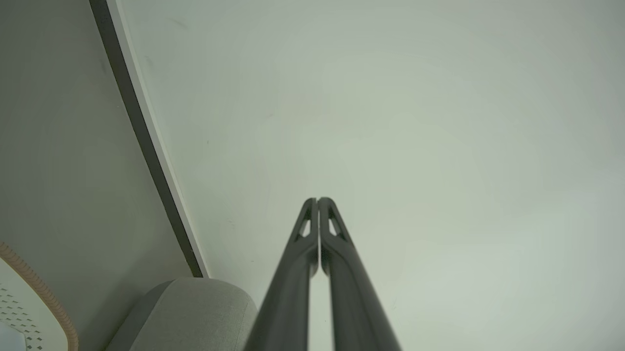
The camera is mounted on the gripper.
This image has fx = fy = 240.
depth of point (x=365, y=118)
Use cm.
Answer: 60.4
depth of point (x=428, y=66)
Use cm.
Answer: 53.6
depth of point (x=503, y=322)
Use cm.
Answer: 108.0
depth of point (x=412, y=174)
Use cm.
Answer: 68.5
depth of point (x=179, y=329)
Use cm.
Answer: 53.9
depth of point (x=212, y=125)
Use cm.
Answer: 62.4
